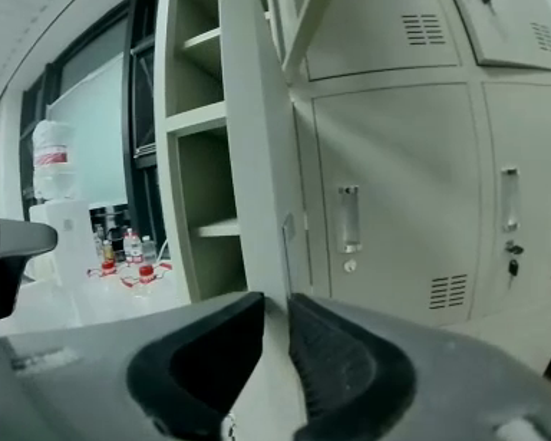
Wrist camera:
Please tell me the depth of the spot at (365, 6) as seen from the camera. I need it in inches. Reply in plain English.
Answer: The depth of the spot at (365, 6) is 9.7 in.
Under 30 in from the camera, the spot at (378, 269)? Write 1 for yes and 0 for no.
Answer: 1
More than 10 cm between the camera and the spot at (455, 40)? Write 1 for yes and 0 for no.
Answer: 1
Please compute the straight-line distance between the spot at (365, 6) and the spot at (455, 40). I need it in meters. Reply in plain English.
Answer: The real-world distance between the spot at (365, 6) and the spot at (455, 40) is approximately 0.169 m.
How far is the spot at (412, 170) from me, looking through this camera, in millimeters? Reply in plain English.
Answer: The spot at (412, 170) is at a depth of 296 mm.
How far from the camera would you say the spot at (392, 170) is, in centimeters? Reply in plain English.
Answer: From where the picture was taken, the spot at (392, 170) is about 30.4 cm away.
